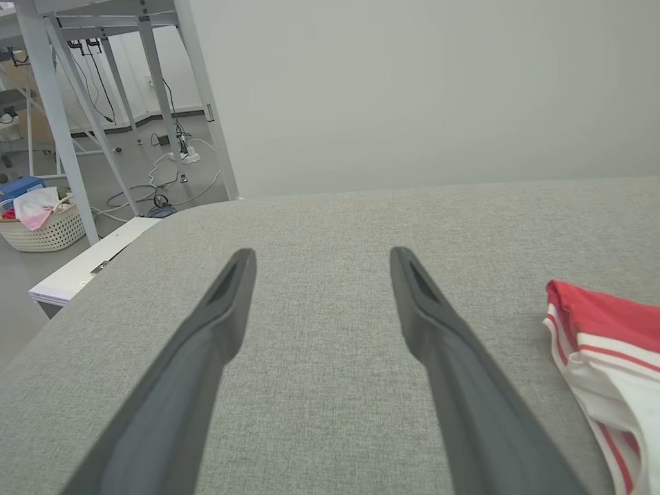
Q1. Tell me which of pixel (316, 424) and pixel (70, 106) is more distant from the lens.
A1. pixel (70, 106)

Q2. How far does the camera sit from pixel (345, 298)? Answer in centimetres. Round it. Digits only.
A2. 29

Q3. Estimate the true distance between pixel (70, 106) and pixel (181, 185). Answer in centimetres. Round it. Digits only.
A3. 157

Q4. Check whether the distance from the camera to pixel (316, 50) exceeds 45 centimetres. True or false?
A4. true

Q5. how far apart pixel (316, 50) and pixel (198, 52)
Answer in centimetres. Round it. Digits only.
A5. 23

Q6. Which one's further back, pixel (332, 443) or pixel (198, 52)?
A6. pixel (198, 52)

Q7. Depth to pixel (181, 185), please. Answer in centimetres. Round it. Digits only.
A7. 162

